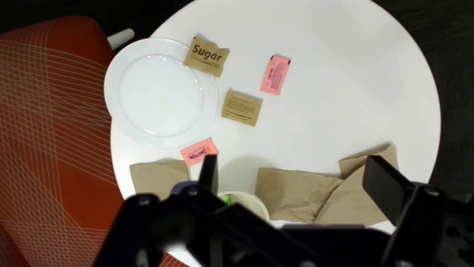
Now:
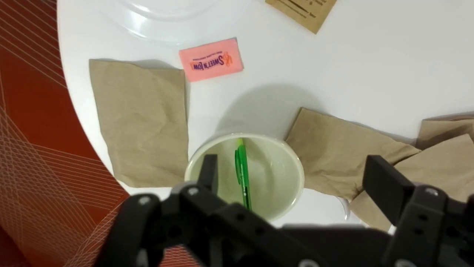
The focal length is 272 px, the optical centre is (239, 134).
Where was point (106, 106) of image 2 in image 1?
[141, 190]
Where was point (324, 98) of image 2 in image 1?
[272, 160]
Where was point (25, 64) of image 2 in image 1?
[76, 169]
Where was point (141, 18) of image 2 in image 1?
[156, 138]
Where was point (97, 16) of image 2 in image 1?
[132, 142]
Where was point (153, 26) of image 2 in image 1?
[163, 141]
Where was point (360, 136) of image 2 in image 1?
[302, 178]
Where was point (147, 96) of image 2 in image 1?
[165, 180]
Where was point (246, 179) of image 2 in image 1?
hidden
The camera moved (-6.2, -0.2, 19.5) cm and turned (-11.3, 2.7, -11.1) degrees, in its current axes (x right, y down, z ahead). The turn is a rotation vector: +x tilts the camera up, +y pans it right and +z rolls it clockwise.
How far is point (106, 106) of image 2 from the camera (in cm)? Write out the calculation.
Match in image 1: (141, 190)
Lens distortion: small
Corrected for the turn = (141, 190) rotated by (11.3, -2.7, 11.1) degrees = (124, 115)
Shift in x = 124 − 106 = 18 px
Pixels from centre = 124 − 239 = -115 px
Depth = (focal length × move right − pixels from centre × move ahead) / shift = (272 × (-6.2) − (-115) × 19.5) / 18 = (-1686.4 − (-2242.5)) / 18 = 556.1 / 18 = 30.9 cm
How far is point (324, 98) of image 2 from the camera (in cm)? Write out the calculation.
Match in image 1: (272, 160)
Lens distortion: small
Corrected for the turn = (272, 160) rotated by (11.3, -2.7, 11.1) degrees = (259, 111)
Shift in x = 259 − 324 = -65 px
Pixels from centre = 259 − 239 = 20 px
Depth = (focal length × move right − pixels from centre × move ahead) / shift = (272 × (-6.2) − 20 × 19.5) / (-65) = (-1686.4 − 390) / (-65) = -2076.4 / (-65) = 31.9 cm
